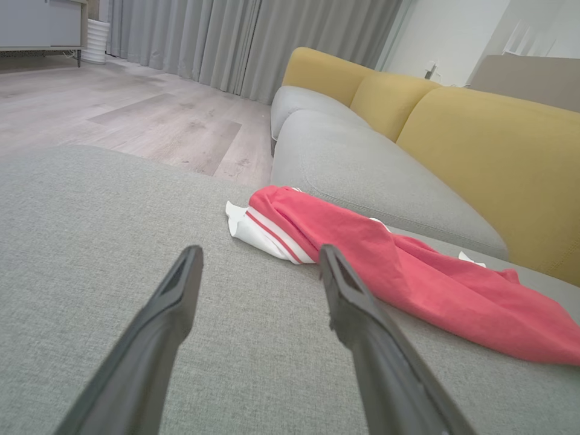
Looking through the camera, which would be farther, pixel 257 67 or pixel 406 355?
pixel 257 67

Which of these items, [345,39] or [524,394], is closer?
[524,394]

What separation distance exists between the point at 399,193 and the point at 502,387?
0.528 meters

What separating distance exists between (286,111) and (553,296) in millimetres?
1546

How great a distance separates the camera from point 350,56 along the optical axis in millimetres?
3375

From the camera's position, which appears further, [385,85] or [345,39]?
[345,39]

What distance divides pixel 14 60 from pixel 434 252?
295.0 centimetres

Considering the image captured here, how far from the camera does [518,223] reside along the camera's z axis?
2.659 ft

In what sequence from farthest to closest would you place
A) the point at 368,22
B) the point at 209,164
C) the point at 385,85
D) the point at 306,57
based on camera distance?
the point at 368,22, the point at 306,57, the point at 385,85, the point at 209,164

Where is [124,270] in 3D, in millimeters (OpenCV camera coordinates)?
(-133, 43, 221)

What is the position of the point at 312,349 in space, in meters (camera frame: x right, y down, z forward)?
(0.017, 0.099, 0.219)

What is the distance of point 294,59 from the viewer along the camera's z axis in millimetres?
2710

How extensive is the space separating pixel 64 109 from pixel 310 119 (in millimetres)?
1288

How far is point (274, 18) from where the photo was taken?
317.5cm

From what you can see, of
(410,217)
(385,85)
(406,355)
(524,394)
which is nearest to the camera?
(406,355)

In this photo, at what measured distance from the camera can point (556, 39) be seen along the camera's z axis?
1603mm

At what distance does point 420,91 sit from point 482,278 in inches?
60.84

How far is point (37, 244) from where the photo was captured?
21.6cm

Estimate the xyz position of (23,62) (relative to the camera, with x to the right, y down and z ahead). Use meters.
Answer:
(-1.968, -1.160, 1.959)

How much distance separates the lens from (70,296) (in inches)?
7.39

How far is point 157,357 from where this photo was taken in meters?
0.062

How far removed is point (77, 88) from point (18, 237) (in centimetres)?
216.6

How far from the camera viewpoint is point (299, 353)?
21.2cm
